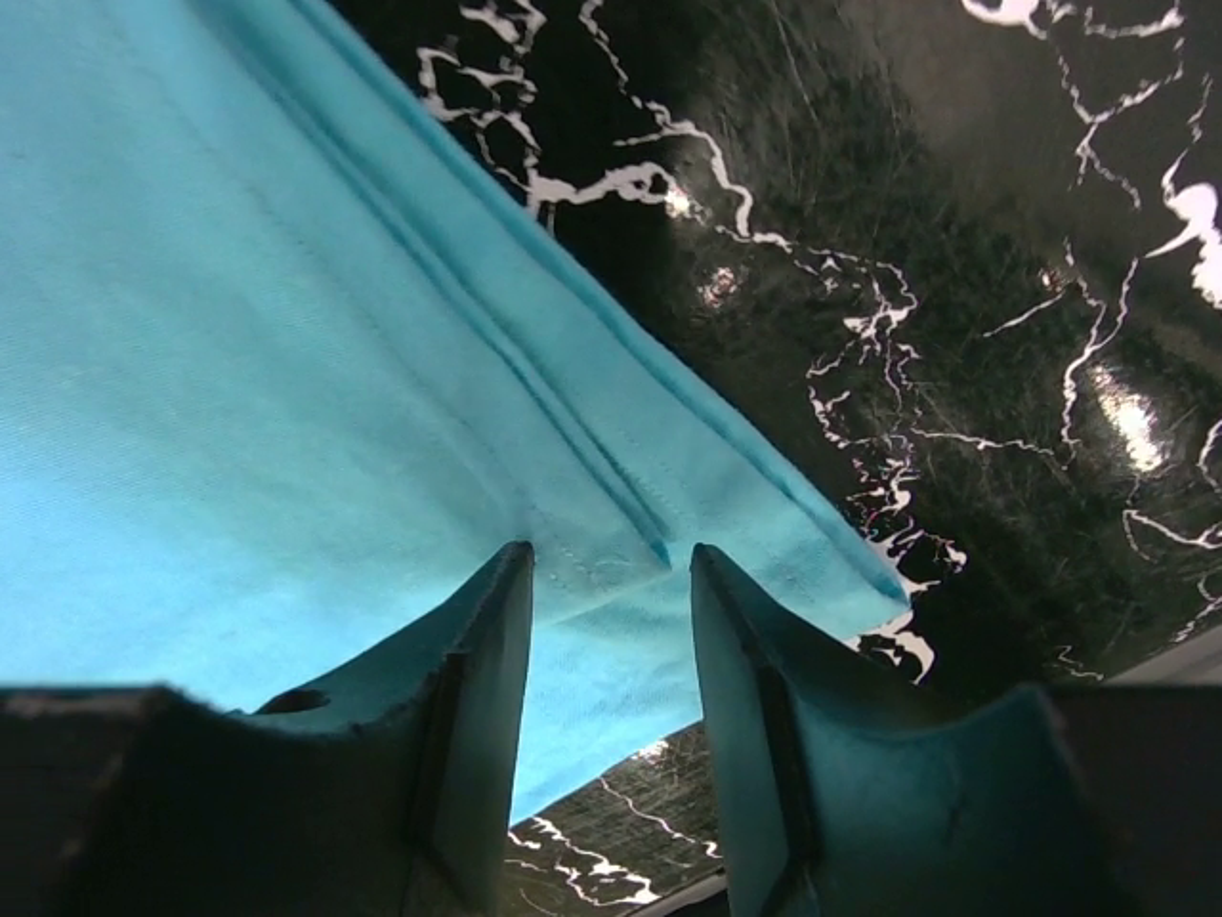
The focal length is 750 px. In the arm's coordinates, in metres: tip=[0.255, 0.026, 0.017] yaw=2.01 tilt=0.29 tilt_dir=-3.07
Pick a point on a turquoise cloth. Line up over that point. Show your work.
Turquoise cloth: at (308, 373)
Where the gripper would land: (607, 547)
Gap right in the picture ≈ -0.049 m
Gap up in the picture ≈ 0.043 m
Picture right, in the arm's axes = (cos(yaw), sin(yaw)) = (cos(2.01), sin(2.01)) = (-0.425, 0.905)
Picture up, in the arm's axes = (-sin(yaw), cos(yaw)) = (-0.905, -0.425)
Move = gap right × picture right + gap up × picture up = -0.049 × (-0.425, 0.905) + 0.043 × (-0.905, -0.425) = (-0.018, -0.063) m
Goal = tip + move = (0.255, 0.026) + (-0.018, -0.063) = (0.237, -0.037) m
Distance to move = √((-0.018)² + (-0.063)²) = 0.066 m
Lined up already (within 0.02 m)? 0.066 ≥ 0.02, so no
